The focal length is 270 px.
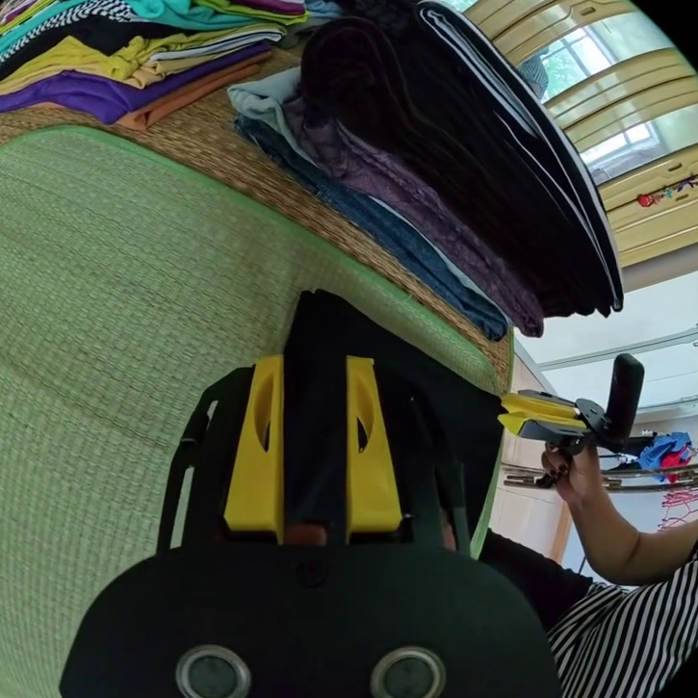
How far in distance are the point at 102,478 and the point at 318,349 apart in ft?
0.64

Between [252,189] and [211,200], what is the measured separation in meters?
0.05

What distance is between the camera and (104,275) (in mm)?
144

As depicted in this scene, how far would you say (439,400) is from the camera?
0.982ft

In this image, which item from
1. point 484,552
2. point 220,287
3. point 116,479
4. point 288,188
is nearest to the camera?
point 116,479

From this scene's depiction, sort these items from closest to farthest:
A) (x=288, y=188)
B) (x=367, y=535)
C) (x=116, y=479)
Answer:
(x=367, y=535)
(x=116, y=479)
(x=288, y=188)

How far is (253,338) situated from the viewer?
202mm

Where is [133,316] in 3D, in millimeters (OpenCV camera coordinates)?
(-152, -27, 153)

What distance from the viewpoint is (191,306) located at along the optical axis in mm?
179

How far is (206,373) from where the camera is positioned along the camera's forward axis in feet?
0.58

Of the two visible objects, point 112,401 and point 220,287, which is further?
point 220,287

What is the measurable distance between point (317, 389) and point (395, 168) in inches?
8.30

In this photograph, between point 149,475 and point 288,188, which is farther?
point 288,188

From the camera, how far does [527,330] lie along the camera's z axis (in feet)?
1.21

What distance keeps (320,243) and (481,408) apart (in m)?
0.29

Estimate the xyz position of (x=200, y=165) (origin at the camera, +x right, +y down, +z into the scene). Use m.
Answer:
(-0.139, -0.187, 0.209)

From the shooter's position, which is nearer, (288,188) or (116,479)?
(116,479)

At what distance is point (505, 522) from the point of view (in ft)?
4.91

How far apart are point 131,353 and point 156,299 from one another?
0.145ft

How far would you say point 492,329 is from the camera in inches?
14.71

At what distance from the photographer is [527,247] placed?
0.26m

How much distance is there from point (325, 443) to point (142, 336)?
0.17 meters

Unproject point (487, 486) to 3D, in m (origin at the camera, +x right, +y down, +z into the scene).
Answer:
(0.194, 0.180, 0.315)
